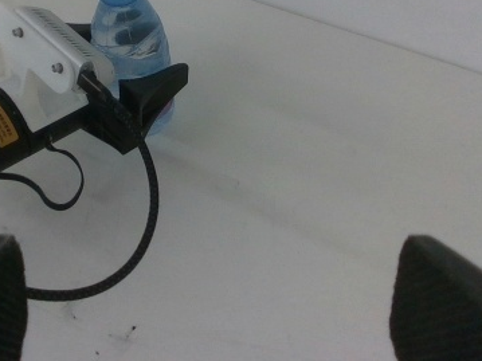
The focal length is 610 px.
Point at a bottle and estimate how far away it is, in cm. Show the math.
Position in the image: (129, 38)
Opposite edges: (92, 35), (152, 9)
Apparent size = √((152 − 92)² + (35 − 9)²) = 65 px
Real size ≈ 4.9 cm
Depth = focal length × real size / apparent size = 610 × 4.9 / 65 = 46.0 cm
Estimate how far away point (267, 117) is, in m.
0.563
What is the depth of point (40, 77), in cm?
39.4
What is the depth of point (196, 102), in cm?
57.6
